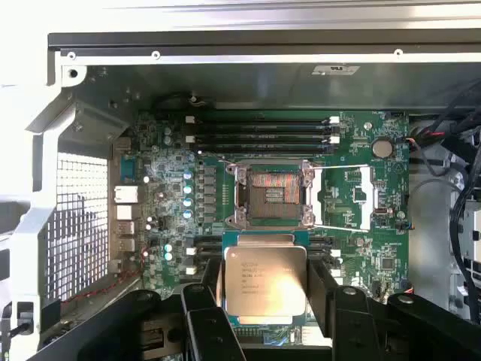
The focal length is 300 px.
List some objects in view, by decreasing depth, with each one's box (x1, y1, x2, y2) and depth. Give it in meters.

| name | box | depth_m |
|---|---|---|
| black RAM slot | [186, 126, 340, 138] | 0.317 |
| black RAM slot | [196, 117, 331, 126] | 0.317 |
| black RAM slot | [196, 138, 330, 147] | 0.317 |
| black RAM slot | [194, 235, 222, 244] | 0.316 |
| black RAM slot | [195, 241, 222, 249] | 0.315 |
| black RAM slot | [195, 250, 222, 260] | 0.315 |
| green computer motherboard | [117, 110, 410, 345] | 0.314 |
| black RAM slot | [309, 235, 334, 246] | 0.312 |
| metal CPU socket | [225, 159, 322, 231] | 0.310 |
| red wire | [62, 271, 141, 304] | 0.309 |
| black RAM slot | [192, 144, 334, 155] | 0.300 |
| metal CPU socket | [225, 246, 307, 317] | 0.138 |

